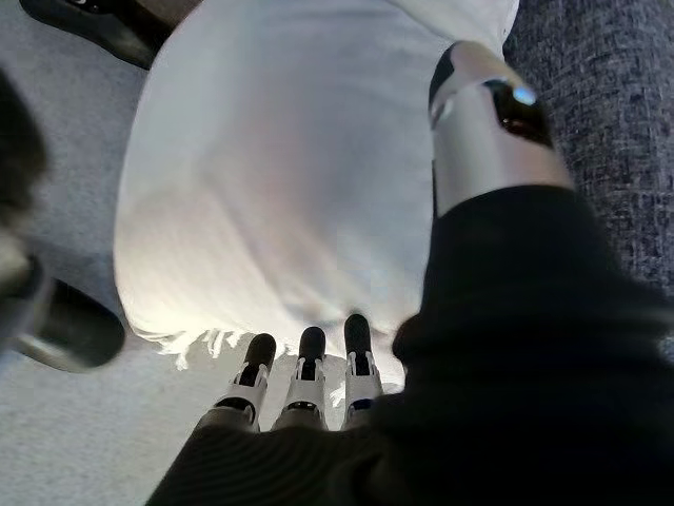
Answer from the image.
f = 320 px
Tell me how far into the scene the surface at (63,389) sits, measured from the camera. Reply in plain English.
It's about 12.6 inches away.
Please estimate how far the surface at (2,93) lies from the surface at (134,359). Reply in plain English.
Around 12.2 inches.
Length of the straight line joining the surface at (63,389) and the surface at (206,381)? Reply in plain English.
It's about 5.3 inches.
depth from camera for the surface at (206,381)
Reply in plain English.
The depth is 15.0 inches.
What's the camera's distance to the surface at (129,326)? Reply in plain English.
About 13.9 inches from the camera.
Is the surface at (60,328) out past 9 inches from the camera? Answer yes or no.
Yes.
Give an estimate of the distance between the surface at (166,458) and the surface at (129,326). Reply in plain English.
Straight line: 5.9 inches.
